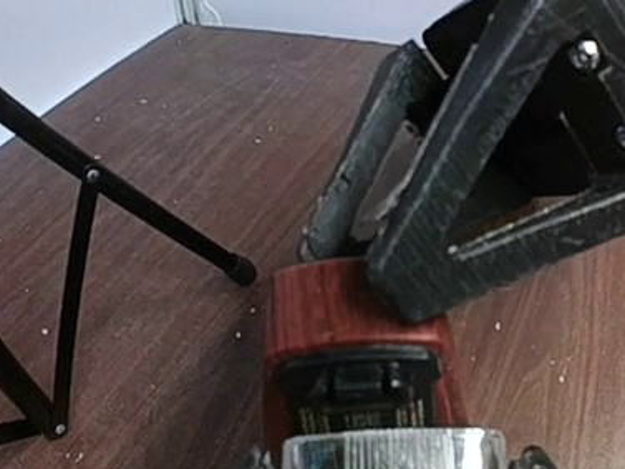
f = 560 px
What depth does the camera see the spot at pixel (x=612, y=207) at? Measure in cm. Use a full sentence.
In camera coordinates, the spot at pixel (x=612, y=207) has a depth of 10.6 centimeters.

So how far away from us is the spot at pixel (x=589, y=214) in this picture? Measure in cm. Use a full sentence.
From where the picture was taken, the spot at pixel (x=589, y=214) is about 10.6 centimeters away.

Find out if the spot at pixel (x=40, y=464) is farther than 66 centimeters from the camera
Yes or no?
no

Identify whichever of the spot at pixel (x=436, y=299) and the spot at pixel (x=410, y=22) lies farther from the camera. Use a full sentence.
Looking at the spot at pixel (x=436, y=299) and the spot at pixel (x=410, y=22), the one further back is the spot at pixel (x=410, y=22).

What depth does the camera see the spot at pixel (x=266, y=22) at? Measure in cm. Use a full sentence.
As far as I can tell, the spot at pixel (x=266, y=22) is 83.2 centimeters from the camera.

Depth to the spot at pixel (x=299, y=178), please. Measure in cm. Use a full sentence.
Seen from the camera, the spot at pixel (x=299, y=178) lies at a depth of 48.1 centimeters.

